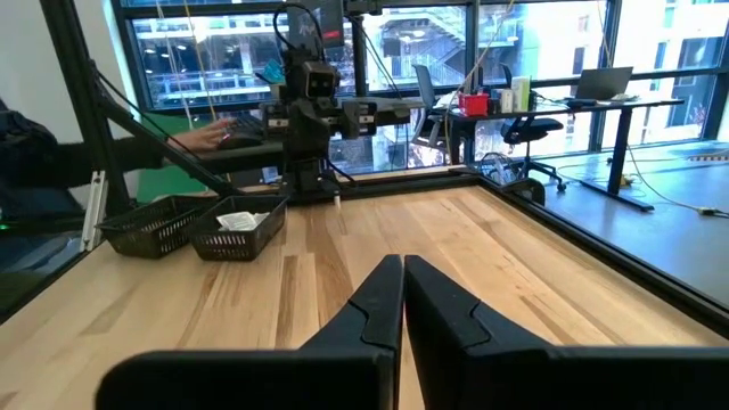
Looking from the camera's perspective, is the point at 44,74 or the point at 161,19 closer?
the point at 44,74

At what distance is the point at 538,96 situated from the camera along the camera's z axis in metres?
2.575

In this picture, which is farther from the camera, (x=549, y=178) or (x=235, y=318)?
(x=549, y=178)

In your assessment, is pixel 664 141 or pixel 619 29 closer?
pixel 619 29

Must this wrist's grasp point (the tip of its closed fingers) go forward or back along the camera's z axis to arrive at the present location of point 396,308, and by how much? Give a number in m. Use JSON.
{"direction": "back", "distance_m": 0.037}

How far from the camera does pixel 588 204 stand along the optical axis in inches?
119.23

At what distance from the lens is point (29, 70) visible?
255.5 centimetres

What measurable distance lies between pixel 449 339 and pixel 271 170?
1073 mm

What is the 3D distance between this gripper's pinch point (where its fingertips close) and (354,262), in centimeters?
41.2

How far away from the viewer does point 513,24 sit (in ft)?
11.061

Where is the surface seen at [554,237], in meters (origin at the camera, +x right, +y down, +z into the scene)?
(0.271, 0.049, 0.549)

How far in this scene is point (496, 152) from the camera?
11.470 ft

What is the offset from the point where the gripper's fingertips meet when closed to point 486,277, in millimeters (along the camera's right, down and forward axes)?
(131, 71, 347)

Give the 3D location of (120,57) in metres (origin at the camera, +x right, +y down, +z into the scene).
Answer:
(-1.995, -1.164, 2.880)

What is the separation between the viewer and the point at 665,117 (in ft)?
12.670

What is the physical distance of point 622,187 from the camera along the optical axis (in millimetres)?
3225

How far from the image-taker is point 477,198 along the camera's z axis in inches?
28.50

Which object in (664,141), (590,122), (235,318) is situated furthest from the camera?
(664,141)

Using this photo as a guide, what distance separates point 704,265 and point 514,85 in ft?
4.923

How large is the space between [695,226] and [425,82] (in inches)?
91.58

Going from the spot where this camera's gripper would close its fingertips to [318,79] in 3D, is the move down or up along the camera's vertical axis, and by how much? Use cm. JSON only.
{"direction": "up", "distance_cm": 21.3}

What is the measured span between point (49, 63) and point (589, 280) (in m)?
3.534

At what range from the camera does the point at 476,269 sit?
0.476m

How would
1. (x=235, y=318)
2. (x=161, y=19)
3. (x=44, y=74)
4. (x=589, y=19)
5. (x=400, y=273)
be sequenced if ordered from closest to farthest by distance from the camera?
1. (x=400, y=273)
2. (x=235, y=318)
3. (x=44, y=74)
4. (x=161, y=19)
5. (x=589, y=19)

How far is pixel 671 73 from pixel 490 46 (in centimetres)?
197.7

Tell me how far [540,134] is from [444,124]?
88.5 centimetres

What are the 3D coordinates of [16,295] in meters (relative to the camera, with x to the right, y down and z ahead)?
(-0.462, 0.118, 0.474)
